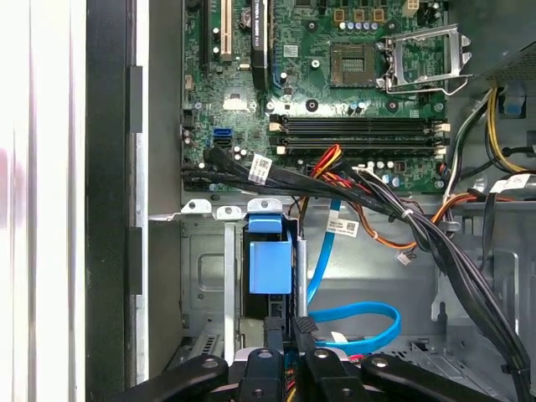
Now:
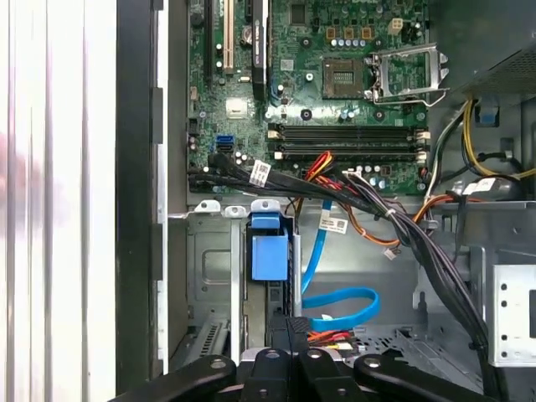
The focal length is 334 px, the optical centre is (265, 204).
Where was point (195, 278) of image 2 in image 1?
[190, 284]
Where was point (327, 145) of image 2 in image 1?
[334, 138]
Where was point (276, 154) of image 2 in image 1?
[279, 149]
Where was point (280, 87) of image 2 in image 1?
[284, 75]
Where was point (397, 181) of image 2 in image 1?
[412, 178]
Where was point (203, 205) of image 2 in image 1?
[192, 205]
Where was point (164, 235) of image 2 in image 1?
[144, 240]
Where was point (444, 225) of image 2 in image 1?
[464, 227]
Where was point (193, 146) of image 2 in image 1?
[187, 141]
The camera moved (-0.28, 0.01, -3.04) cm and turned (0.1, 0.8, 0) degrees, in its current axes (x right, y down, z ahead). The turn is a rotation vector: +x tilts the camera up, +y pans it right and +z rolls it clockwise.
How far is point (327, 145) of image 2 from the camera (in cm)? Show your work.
In image 1: (334, 138)
Lens distortion: small
With the camera's turn undone = (334, 138) rotated by (-0.1, -0.8, 0) degrees = (329, 139)
Shift in y = 139 - 145 = -6 px, too small to triangulate
Depth by eye ≈ 33.1 cm
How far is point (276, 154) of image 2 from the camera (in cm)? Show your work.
In image 1: (279, 149)
Lens distortion: small
With the camera's turn undone = (279, 149) rotated by (-0.1, -0.8, 0) degrees = (274, 150)
Shift in y = 150 - 154 = -4 px, too small to triangulate
Depth by eye ≈ 32.0 cm
